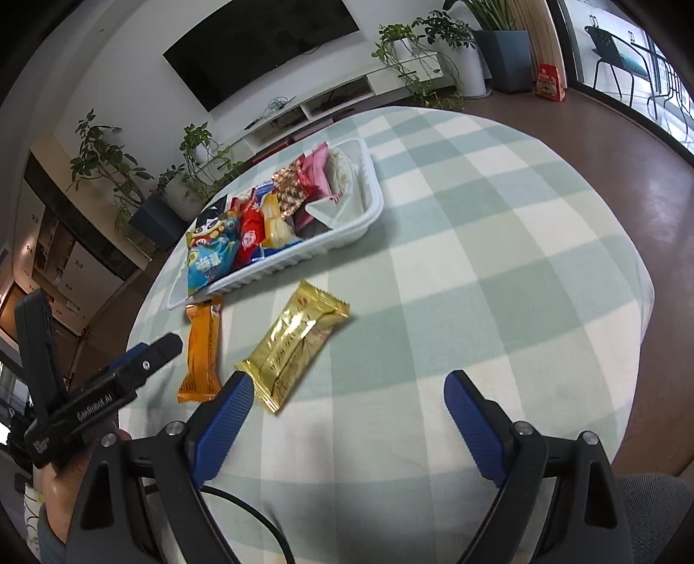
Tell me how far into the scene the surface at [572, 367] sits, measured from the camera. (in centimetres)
10.0 cm
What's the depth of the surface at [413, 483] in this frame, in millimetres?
107 mm
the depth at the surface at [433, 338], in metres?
0.148 m
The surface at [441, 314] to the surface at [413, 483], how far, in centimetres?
9.7 cm
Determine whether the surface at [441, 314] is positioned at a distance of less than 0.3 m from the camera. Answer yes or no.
yes
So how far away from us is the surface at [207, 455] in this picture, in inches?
2.5 in
